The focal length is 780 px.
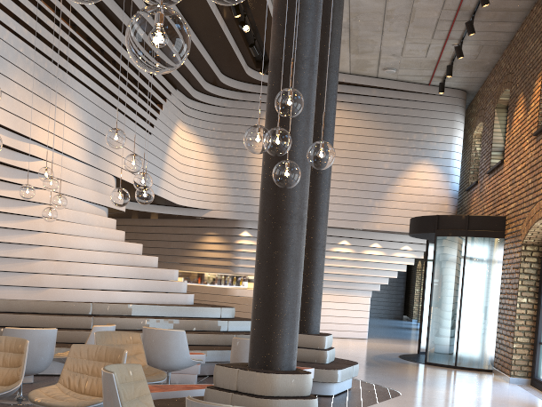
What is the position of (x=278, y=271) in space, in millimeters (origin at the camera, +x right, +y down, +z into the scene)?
(57, 511, 5896)

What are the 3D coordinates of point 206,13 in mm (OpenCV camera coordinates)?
(-1093, -3155, 13773)

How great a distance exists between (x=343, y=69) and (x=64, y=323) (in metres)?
10.2

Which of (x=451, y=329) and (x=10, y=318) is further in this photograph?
(x=451, y=329)

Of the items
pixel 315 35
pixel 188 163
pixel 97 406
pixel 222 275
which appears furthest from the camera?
pixel 222 275

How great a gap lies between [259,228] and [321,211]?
439 centimetres

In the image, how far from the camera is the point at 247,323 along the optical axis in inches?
470

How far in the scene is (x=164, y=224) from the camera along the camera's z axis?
19797 millimetres

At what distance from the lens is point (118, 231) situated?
11941mm

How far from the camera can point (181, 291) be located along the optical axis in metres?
12.0

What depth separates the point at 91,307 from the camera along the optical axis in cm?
1047

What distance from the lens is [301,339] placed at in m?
10.1

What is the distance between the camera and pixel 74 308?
406 inches

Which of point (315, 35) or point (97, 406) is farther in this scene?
point (315, 35)

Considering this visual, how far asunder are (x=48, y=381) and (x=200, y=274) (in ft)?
35.7

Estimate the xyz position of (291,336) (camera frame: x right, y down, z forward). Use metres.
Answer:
(0.16, 1.01, 5.90)

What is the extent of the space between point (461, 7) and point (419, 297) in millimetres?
17905

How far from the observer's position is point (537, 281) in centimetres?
1245

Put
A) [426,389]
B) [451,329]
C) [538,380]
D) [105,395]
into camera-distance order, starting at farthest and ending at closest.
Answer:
[451,329] > [538,380] > [426,389] > [105,395]

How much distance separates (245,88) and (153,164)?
3939 mm

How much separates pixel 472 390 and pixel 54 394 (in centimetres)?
694

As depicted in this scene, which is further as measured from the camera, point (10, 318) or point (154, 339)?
point (10, 318)

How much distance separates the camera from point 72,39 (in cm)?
1082
